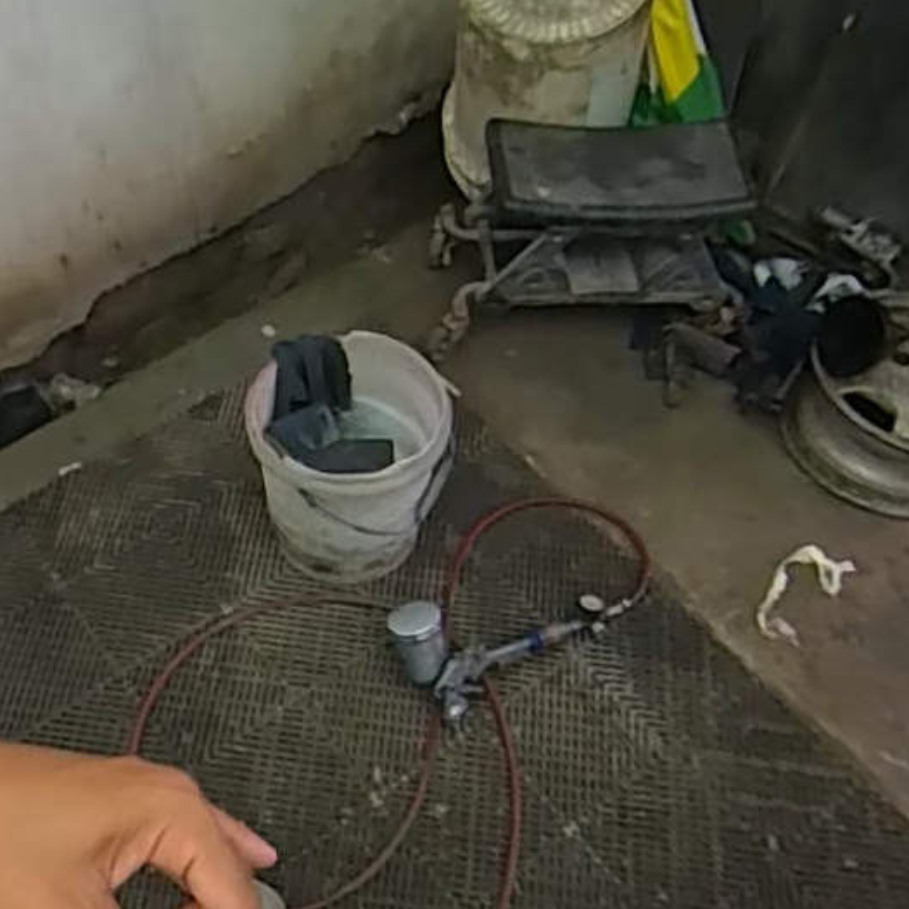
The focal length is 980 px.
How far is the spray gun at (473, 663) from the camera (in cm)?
149.4
